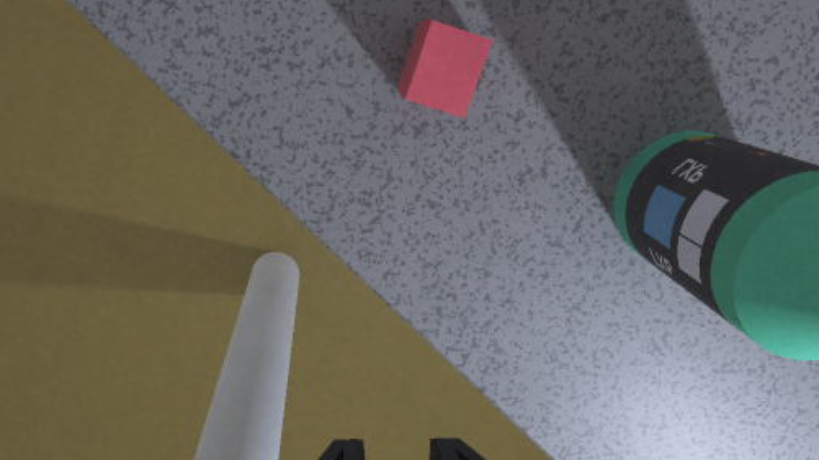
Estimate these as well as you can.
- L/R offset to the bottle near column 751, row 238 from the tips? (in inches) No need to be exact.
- It comes to 5 inches to the right.
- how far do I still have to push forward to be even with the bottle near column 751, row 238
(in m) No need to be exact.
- Roughly 0.13 meters ahead of the tips.
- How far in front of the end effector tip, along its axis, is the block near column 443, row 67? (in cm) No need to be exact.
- Approx. 20 centimeters.
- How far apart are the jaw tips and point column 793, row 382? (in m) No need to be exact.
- approx 0.36 meters
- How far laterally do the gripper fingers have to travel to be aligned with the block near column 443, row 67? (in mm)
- Roughly 37 millimeters to the right for the block near column 443, row 67.
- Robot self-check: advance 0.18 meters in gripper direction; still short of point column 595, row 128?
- Yes
